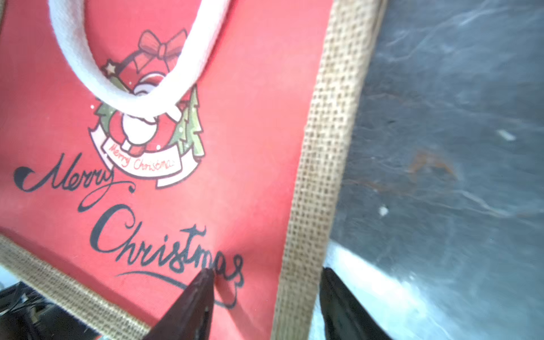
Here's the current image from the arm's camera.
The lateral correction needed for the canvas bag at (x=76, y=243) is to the left.
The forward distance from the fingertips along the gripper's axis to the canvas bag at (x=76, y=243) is 3.1 centimetres.
